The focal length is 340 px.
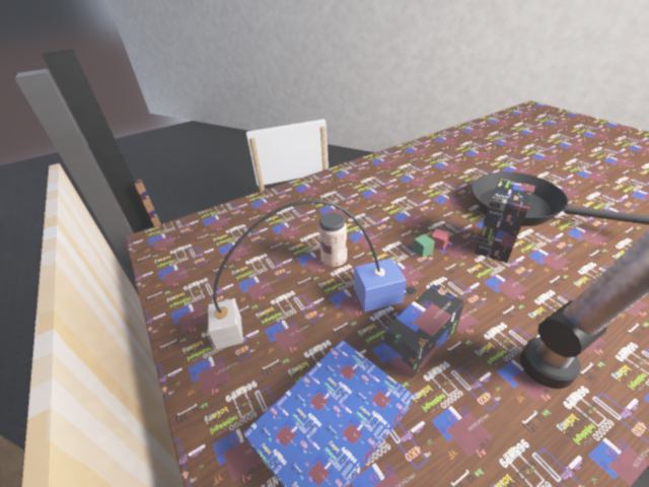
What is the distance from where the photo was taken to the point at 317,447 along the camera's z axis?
488mm

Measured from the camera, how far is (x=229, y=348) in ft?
2.18

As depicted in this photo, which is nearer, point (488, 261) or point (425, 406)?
point (425, 406)

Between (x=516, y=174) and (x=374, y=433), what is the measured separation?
2.878 feet

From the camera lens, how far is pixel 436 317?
0.59 m

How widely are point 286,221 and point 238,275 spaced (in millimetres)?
232

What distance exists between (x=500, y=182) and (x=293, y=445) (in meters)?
0.69

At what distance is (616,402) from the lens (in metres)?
0.55

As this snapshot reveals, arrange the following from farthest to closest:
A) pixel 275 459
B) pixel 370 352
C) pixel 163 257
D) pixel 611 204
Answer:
pixel 611 204
pixel 163 257
pixel 370 352
pixel 275 459

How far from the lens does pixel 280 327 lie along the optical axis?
69.6cm

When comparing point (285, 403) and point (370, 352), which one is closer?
point (285, 403)

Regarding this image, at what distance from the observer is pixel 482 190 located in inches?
40.31

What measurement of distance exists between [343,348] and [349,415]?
4.59 inches

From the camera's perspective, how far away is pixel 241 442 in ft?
1.74

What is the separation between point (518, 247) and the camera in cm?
84.1

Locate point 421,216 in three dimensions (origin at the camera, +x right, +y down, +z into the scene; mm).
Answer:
(272, -75, 960)

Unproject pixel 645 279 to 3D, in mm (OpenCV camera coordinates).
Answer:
(373, 42, 398)
